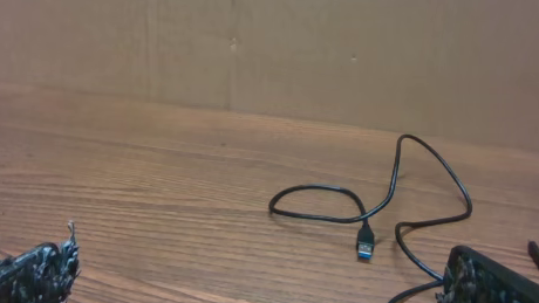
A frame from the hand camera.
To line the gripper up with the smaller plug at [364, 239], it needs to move 9.8 cm right.
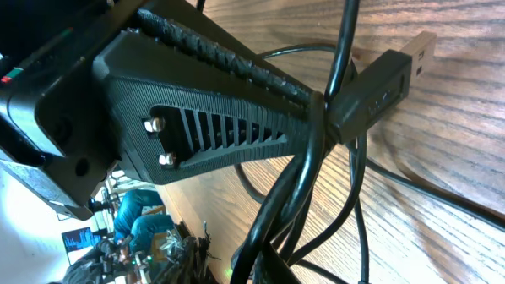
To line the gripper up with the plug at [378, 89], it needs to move 4.8 cm right.
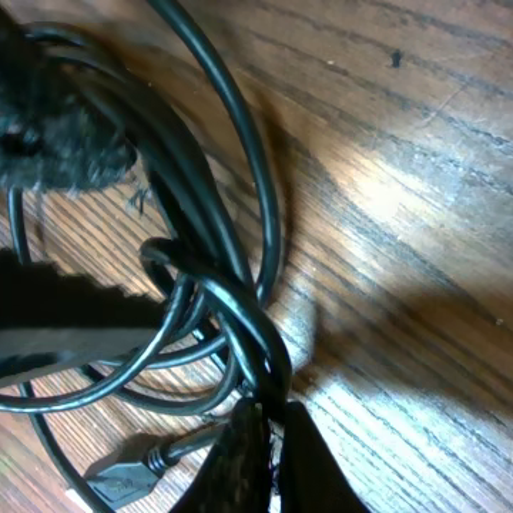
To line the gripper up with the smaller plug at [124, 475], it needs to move 5.2 cm left.
